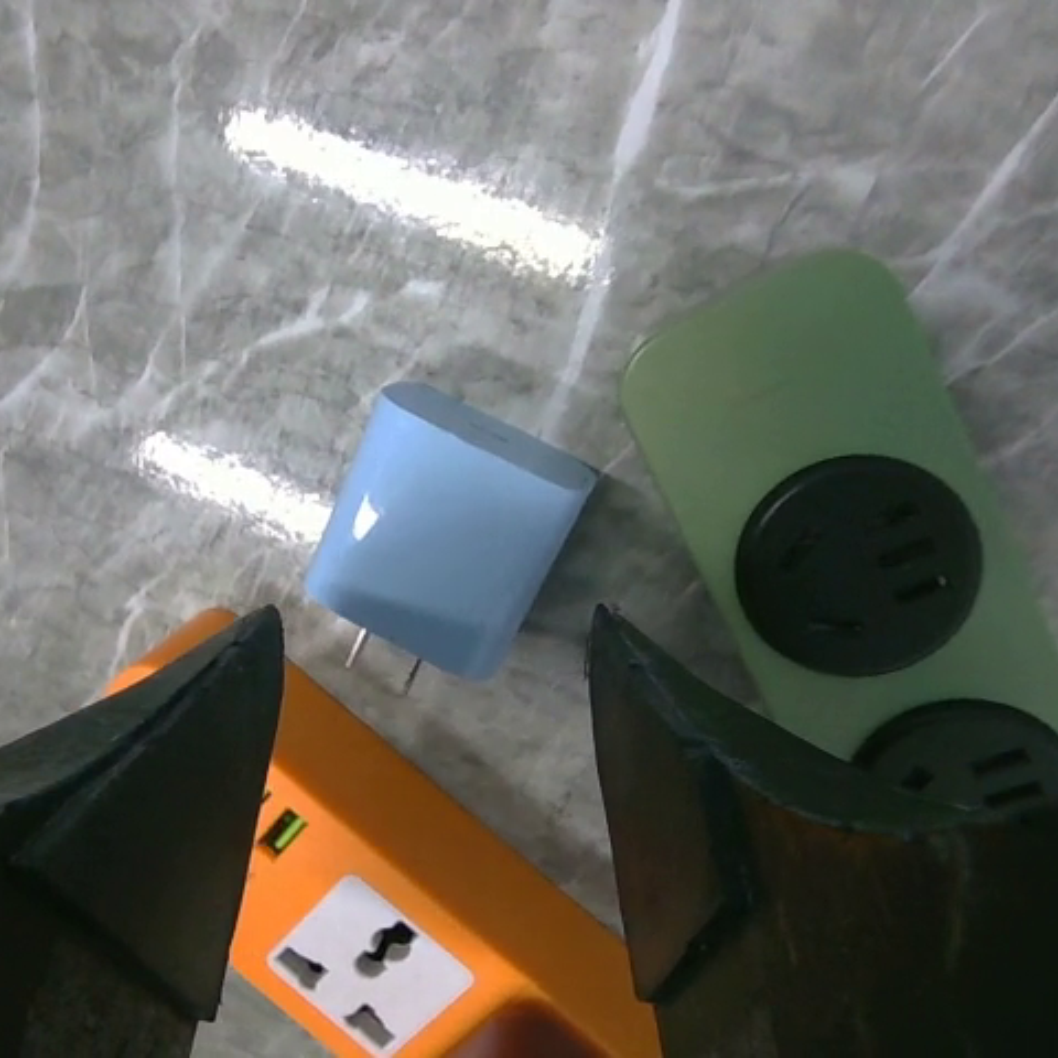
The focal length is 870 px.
To keep a tool well away from the light blue plug at (450,530), on which side of the green power strip at (843,497) should it wait, left or right in the image? Answer: right
If I put my fingers on the left side of the light blue plug at (450,530), from the camera's view, are they between the light blue plug at (450,530) and the green power strip at (843,497)? Answer: no
